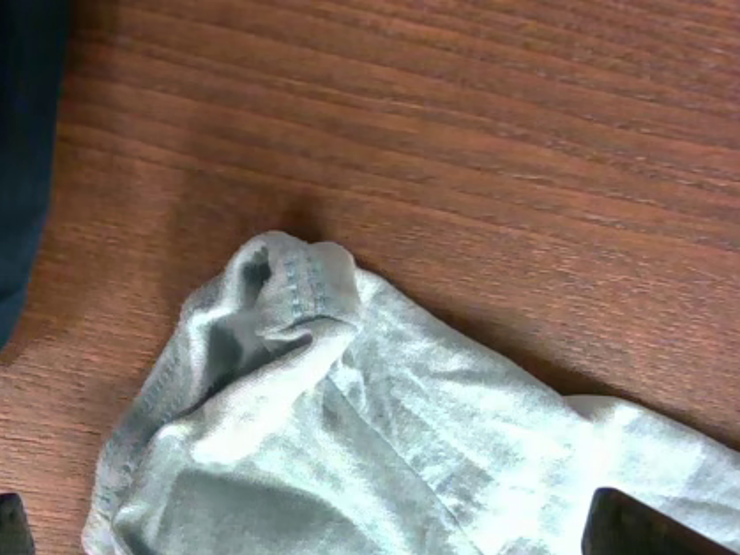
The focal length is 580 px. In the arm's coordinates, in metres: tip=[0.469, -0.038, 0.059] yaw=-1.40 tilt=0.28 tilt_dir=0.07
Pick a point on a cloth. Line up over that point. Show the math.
Cloth: at (348, 476)
Spot straight below the gripper: (304, 406)
Gap right in the image ≈ 0.013 m
Gap up in the image ≈ -0.021 m
Image right, in the arm's axes = (cos(yaw), sin(yaw)) = (cos(-1.40), sin(-1.40)) = (0.170, -0.985)
Image up, in the arm's axes = (-sin(yaw), cos(yaw)) = (0.985, 0.170)
Move = gap right × image right + gap up × image up = 0.013 × (0.170, -0.985) + (-0.021) × (0.985, 0.170) = (-0.018, -0.016) m
Goal = tip + move = (0.469, -0.038) + (-0.018, -0.016) = (0.451, -0.054) m
Distance to move = √((-0.018)² + (-0.016)²) = 0.024 m
Lined up before moving (within 0.02 m)? 0.024 ≥ 0.02, so no
